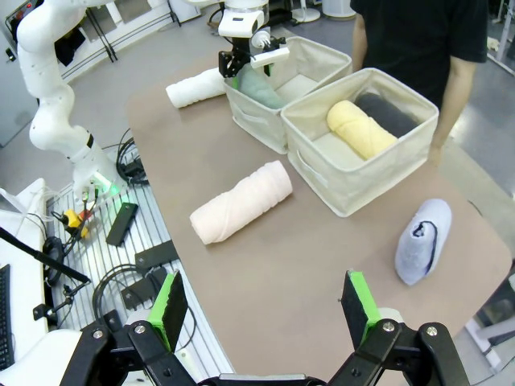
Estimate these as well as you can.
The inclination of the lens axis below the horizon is 55°.
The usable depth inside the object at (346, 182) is 14 cm.
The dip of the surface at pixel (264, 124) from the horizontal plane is 88°.
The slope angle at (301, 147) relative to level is 89°.
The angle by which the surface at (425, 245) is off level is 80°.
